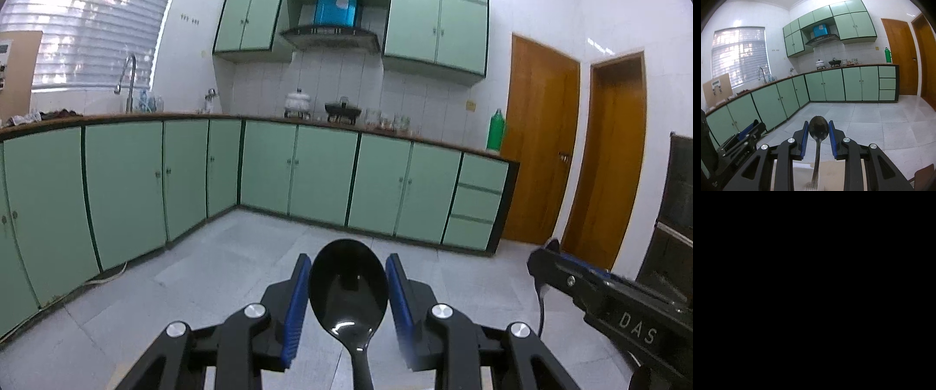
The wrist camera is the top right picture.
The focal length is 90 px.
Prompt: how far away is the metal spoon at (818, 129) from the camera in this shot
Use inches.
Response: Approx. 4.5 in.

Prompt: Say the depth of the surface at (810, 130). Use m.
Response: Approx. 0.116 m.

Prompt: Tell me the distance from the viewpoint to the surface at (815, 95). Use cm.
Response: Approx. 227.0 cm.

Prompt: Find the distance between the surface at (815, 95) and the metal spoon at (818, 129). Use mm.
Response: Approx. 2164 mm.

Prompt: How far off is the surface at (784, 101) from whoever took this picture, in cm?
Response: Approx. 160.5 cm.

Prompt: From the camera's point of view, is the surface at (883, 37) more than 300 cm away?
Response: No.

